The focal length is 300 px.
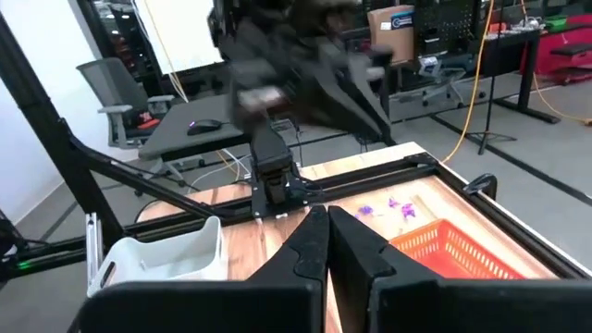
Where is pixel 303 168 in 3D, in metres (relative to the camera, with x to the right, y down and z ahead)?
(0.007, 0.007, 0.829)

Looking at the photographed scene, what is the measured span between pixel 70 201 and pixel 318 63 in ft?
11.215

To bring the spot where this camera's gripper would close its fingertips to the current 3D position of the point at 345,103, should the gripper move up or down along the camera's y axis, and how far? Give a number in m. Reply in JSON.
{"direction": "up", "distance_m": 0.070}

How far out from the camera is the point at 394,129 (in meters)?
3.021

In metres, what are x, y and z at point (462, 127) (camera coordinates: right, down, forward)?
(1.510, -0.367, 2.799)

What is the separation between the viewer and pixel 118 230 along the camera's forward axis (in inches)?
24.37

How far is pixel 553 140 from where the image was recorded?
2.339 m

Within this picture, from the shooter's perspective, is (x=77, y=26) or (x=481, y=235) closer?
(x=481, y=235)

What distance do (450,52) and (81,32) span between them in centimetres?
332.3

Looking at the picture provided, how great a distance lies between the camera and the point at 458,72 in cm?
325.2

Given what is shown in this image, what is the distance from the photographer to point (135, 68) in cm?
312.8

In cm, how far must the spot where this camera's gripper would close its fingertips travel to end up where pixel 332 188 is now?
60.0

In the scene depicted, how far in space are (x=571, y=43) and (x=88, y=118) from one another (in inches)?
198.19

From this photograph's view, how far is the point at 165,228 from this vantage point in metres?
0.665

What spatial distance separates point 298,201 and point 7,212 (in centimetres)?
302.6

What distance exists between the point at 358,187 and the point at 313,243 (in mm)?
627

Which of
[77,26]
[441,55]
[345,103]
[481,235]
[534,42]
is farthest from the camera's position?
[77,26]

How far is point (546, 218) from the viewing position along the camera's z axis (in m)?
1.649

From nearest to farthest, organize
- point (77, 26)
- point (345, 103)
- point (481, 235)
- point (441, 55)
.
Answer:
point (345, 103) → point (481, 235) → point (441, 55) → point (77, 26)

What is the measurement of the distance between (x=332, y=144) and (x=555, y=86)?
262.2cm

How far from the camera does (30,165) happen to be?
2646 mm

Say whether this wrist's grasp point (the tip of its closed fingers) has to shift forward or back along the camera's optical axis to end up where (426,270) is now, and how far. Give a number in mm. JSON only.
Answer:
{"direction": "back", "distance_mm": 47}

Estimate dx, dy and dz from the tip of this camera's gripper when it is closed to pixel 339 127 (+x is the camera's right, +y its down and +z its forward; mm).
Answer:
(22, -52, 146)

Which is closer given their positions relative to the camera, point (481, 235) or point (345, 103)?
point (345, 103)

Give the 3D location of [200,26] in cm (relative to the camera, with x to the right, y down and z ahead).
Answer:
(-93.1, -128.6, 273.2)

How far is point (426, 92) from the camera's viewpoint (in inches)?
139.38

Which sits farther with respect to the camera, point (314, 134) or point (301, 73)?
point (314, 134)
